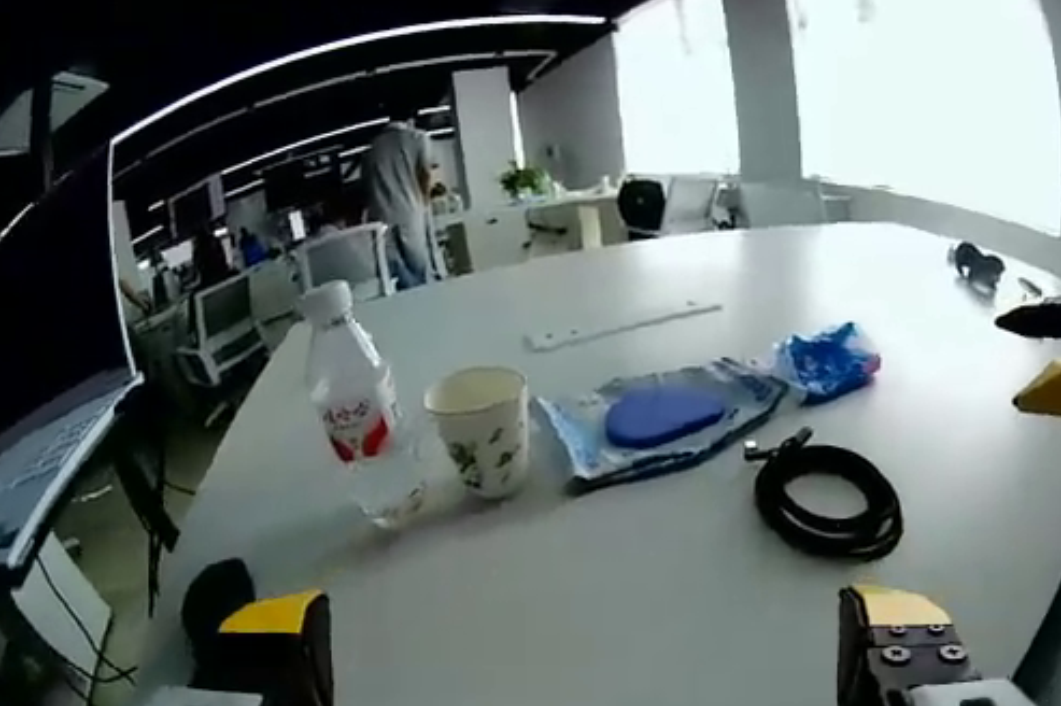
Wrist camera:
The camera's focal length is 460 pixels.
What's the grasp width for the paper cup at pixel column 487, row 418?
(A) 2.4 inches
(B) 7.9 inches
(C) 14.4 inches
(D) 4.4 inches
A
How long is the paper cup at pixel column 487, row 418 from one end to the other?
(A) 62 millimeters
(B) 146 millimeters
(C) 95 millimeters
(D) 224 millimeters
C
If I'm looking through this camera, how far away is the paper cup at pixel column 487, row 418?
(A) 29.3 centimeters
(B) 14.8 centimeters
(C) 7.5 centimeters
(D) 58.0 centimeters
A
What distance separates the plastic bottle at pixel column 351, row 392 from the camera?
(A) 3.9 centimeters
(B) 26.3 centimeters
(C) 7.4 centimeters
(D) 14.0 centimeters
B
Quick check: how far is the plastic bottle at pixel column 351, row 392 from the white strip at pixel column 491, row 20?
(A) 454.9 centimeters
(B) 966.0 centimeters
A
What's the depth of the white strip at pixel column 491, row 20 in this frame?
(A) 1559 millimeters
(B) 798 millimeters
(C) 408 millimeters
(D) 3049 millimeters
D
